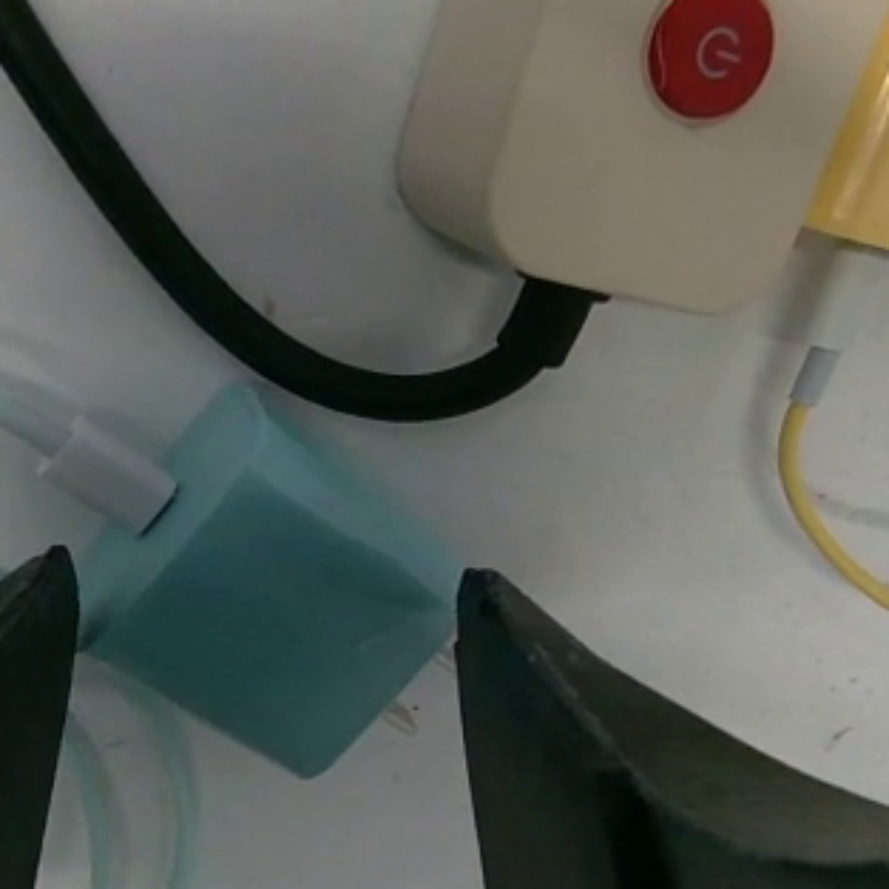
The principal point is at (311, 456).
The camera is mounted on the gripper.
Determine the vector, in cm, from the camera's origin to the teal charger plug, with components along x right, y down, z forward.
-0.4, 1.9, 14.6

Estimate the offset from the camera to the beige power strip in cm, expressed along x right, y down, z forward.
3.9, -4.8, 12.8

